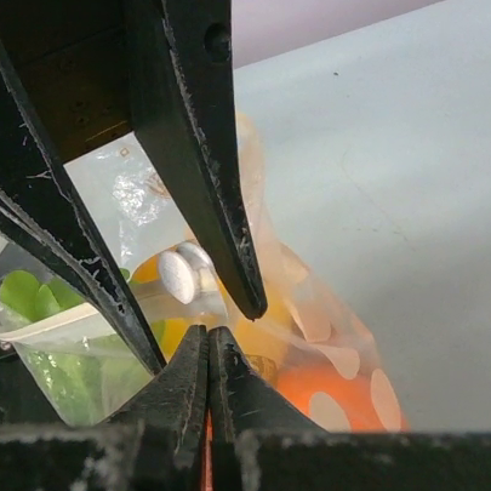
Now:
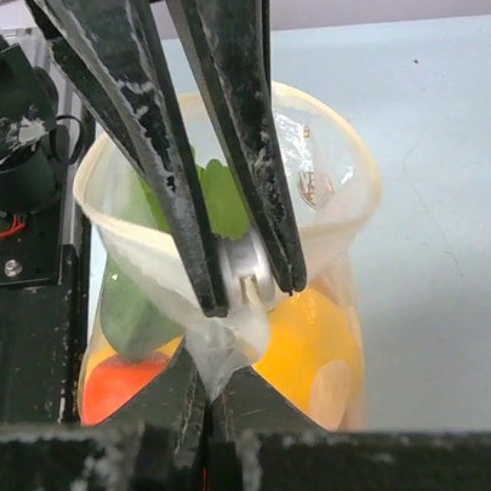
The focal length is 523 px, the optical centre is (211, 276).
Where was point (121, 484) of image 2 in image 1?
on the gripper
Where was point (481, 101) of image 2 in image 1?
[401, 93]
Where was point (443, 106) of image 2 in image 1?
[367, 106]
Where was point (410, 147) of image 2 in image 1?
[345, 149]
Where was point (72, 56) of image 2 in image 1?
moved
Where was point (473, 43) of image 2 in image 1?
[384, 44]
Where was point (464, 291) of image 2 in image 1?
[419, 263]
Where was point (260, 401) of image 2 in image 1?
on the gripper
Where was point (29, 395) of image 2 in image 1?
hidden
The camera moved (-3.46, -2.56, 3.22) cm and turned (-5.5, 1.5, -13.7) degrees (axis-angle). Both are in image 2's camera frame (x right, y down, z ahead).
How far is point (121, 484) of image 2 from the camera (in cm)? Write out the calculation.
Same point in image 1: it moves with the camera, so can't triangulate
Estimated depth ≈ 3.2 cm
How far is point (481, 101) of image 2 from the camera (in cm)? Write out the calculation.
Same point in image 1: (401, 93)
Lens distortion: small
Corrected for the turn = (401, 93) rotated by (5.5, -1.5, 13.7) degrees = (437, 88)
Shift in x = 437 - 481 = -44 px
Pixels from centre = 437 - 211 = 226 px
Depth = (focal length * move right - pixels from centre * move ahead) / shift = (523 * (-3.46) - 226 * 3.22) / (-44) = (-1809.58 - 727.72) / (-44) = -2537.3 / (-44) = 57.7 cm
